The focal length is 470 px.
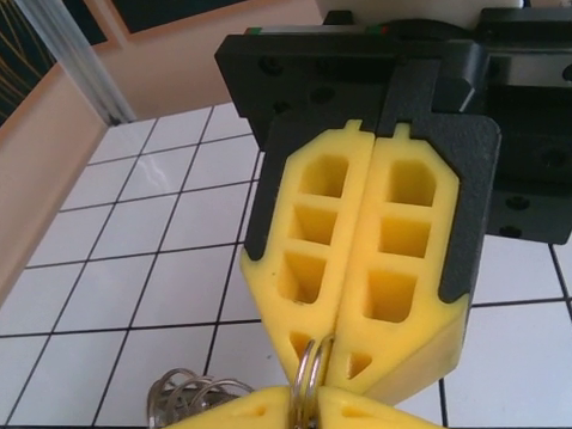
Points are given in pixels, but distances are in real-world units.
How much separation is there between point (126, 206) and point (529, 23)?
23.12 inches

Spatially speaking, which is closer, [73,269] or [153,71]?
[73,269]

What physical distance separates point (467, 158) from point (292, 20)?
0.674m

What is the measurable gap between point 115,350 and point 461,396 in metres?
0.322

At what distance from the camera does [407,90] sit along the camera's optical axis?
10.7cm

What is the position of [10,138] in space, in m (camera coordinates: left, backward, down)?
(0.382, -0.666, -0.106)

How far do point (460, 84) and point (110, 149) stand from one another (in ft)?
2.359

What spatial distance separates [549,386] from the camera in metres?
0.317

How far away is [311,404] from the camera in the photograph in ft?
0.287

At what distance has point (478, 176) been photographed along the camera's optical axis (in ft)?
0.315

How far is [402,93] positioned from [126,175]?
630 mm

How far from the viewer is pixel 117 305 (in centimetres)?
50.5

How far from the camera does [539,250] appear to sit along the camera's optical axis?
39.3 cm

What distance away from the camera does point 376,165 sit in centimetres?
10.5

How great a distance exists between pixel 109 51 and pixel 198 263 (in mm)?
470

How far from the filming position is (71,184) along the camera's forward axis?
28.25 inches

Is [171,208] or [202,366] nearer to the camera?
[202,366]

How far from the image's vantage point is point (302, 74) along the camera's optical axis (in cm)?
12.6

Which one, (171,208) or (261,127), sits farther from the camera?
(171,208)

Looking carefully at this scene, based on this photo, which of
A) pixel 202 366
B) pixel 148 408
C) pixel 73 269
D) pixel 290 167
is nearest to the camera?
pixel 290 167

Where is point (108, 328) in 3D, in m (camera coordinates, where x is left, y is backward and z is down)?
(0.184, -0.487, 0.118)

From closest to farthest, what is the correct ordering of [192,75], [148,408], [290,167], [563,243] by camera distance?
[290,167] < [563,243] < [148,408] < [192,75]

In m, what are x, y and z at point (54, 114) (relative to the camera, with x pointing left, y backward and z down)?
(0.362, -0.752, -0.157)
